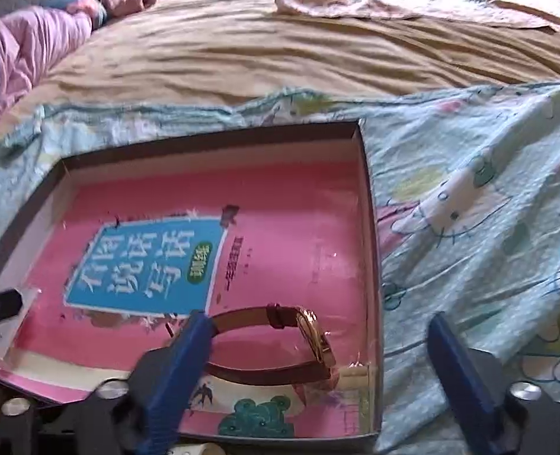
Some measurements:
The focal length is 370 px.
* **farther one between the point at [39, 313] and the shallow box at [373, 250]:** the point at [39, 313]
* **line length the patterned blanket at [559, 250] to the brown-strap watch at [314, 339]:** 17 cm
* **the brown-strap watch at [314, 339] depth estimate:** 16 cm
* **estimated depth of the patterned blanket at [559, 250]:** 18 cm
